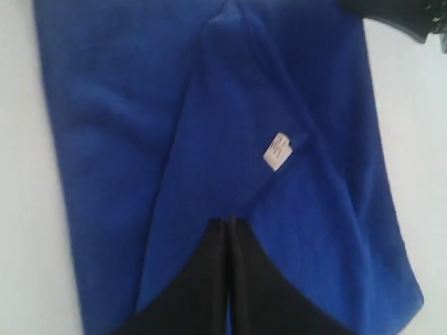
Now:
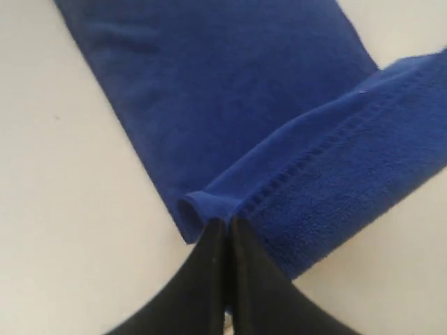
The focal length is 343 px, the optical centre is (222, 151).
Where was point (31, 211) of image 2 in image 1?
out of view
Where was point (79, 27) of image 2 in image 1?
[62, 93]
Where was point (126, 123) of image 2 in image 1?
[89, 279]
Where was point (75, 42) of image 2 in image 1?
[45, 111]
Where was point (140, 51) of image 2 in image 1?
[148, 161]
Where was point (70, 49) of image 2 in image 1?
[32, 120]
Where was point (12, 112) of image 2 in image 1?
out of view
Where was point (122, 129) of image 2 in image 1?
[78, 286]
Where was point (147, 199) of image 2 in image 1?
out of view
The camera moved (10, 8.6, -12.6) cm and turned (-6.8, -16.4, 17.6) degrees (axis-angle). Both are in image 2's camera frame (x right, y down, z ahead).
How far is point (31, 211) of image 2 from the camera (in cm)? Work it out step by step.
Same point in image 1: out of view, so can't triangulate
Depth: about 31.4 cm
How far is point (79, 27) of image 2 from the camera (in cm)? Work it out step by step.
Same point in image 1: (62, 93)
Lens distortion: small
Without the rotation = (62, 93) rotated by (6.8, 16.4, -17.6) degrees = (152, 91)
Disparity in x = 152 - 79 = 73 px
Pixels from centre = 152 - 222 = -70 px
Depth = (focal length * move right - pixels from centre * move ahead) / disparity = (343 * 10 - (-70) * (-12.6)) / 73 = (3430 - 882) / 73 = 2548 / 73 = 34.9 cm
